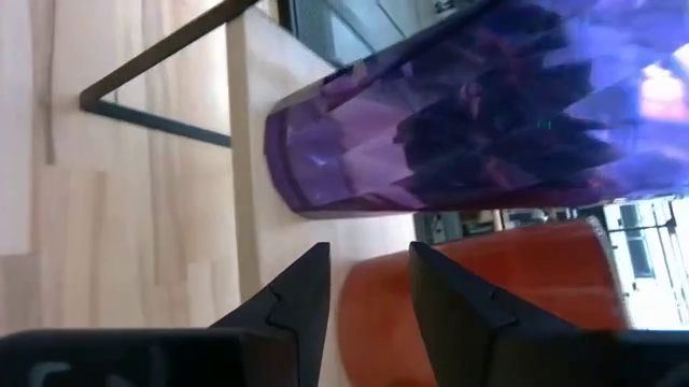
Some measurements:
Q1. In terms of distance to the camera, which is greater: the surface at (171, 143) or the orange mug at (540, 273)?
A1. surface at (171, 143)

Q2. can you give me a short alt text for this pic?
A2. a black gripper near a shiny purple faceted object and an orange-red rounded one, beside a wood-look surface.

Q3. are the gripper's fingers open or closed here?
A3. partly open

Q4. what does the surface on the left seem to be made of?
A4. it looks like light wood or a wood-look laminate.

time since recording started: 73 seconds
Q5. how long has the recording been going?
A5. it's been going for 73 seconds.

